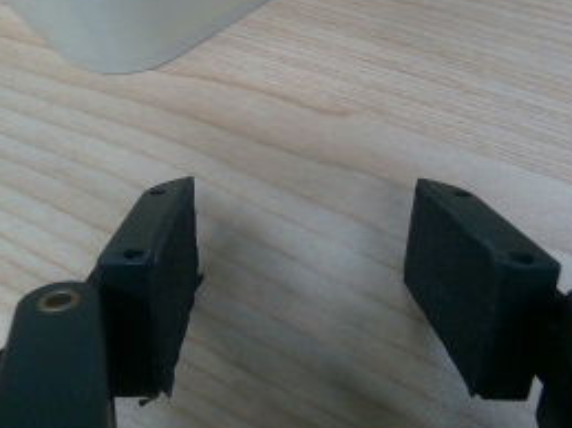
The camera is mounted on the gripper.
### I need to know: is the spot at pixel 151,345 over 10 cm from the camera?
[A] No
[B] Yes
[A] No

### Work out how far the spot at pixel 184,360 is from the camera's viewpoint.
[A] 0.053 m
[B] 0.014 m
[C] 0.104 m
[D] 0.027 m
[C] 0.104 m

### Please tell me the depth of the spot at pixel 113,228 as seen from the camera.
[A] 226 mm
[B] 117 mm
[B] 117 mm

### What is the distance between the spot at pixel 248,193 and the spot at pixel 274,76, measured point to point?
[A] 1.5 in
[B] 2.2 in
[A] 1.5 in

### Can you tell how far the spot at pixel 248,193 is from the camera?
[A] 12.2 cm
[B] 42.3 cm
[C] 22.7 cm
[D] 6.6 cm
[A] 12.2 cm

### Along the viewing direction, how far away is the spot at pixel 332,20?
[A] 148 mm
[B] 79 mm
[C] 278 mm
[A] 148 mm

